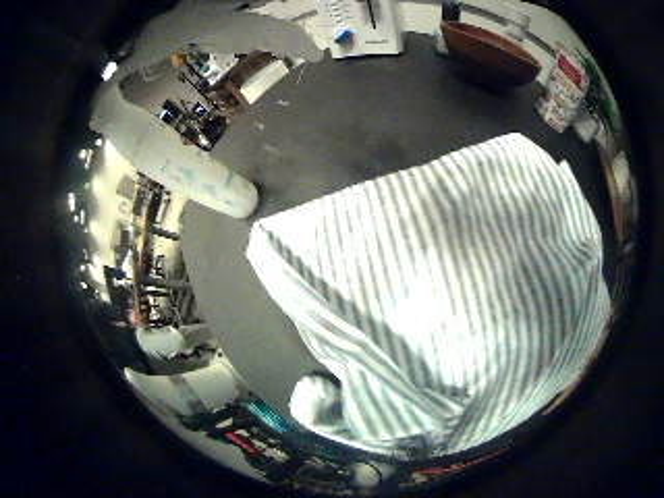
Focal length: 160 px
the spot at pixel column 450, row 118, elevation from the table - 0 inches
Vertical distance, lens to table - 6 inches
